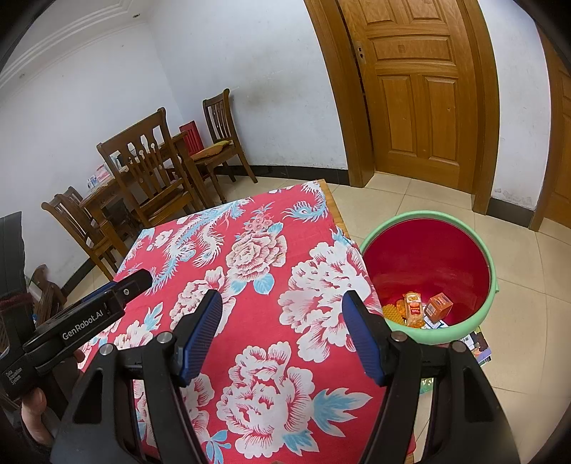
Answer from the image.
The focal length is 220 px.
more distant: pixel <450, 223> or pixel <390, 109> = pixel <390, 109>
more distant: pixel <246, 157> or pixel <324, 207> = pixel <246, 157>
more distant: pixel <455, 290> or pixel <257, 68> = pixel <257, 68>
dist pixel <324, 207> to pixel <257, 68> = 150cm
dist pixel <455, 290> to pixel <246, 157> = 204cm
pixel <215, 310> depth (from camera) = 11cm
